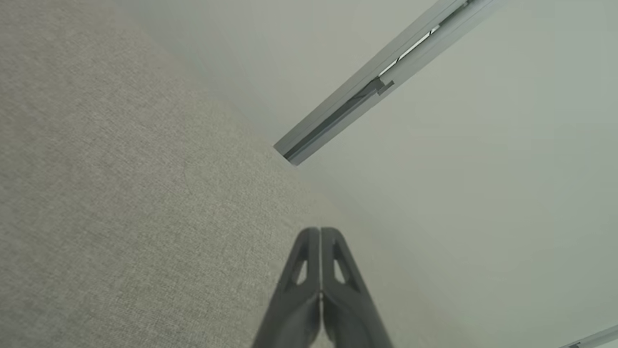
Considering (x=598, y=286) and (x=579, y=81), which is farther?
(x=598, y=286)

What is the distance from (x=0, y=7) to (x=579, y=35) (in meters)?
0.768

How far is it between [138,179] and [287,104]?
47.9 centimetres

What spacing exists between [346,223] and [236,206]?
0.208 m

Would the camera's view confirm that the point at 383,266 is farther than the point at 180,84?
Yes

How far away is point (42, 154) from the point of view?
18.2cm

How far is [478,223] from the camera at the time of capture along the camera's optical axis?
795mm

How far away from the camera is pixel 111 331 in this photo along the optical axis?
0.494 feet

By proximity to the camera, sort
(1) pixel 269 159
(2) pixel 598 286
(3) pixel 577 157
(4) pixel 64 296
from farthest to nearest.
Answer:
1. (2) pixel 598 286
2. (3) pixel 577 157
3. (1) pixel 269 159
4. (4) pixel 64 296

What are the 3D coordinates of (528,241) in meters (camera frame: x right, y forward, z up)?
(0.538, 0.816, -0.164)

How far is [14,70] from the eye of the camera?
202 mm

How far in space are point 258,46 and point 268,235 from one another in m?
0.435

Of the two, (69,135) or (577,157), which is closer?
(69,135)

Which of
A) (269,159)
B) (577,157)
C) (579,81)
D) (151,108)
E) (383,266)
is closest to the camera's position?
(151,108)

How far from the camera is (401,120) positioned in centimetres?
69.0

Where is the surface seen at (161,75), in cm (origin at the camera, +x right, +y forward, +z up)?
(-13.0, 32.6, 8.7)

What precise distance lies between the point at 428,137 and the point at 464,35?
190 millimetres

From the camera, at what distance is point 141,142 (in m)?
0.241

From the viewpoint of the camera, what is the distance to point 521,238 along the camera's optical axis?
0.810 m

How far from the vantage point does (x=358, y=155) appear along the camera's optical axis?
727mm

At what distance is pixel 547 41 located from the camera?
611 mm

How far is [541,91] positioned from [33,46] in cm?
74.8

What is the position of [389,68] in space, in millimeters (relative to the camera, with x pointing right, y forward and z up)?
(146, 651, 189)
